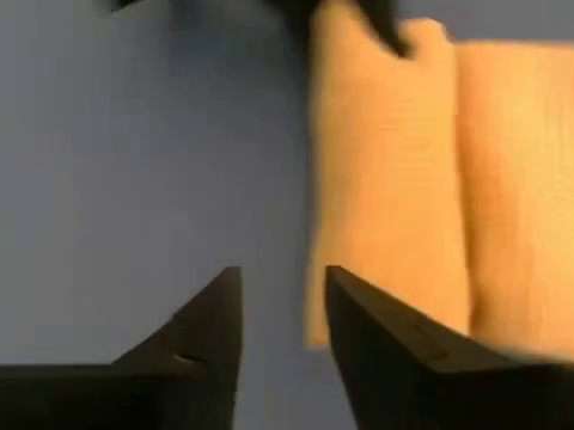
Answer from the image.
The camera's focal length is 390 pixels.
Question: Going by the picture from the wrist, should the gripper shift up or shift down to point at the cloth at pixel (469, 131)? Reply in plain English.
Answer: Going by the hand-eye camera, the hand must shift toward the cloth at pixel (469, 131) up.

Question: How far laterally do the gripper fingers have to travel to be aligned with the cloth at pixel (469, 131) (centimetres)? Reply in plain English.
Answer: The lateral move that lines the hand up with the cloth at pixel (469, 131) is 7.9 centimeters to the right.

Question: How much reach is still needed along the approach axis to get level with the cloth at pixel (469, 131) (centimetres)? Reply in plain English.
Answer: Along the gripper's pointing direction, the cloth at pixel (469, 131) lies ahead of the fingertips by 6.0 centimeters.

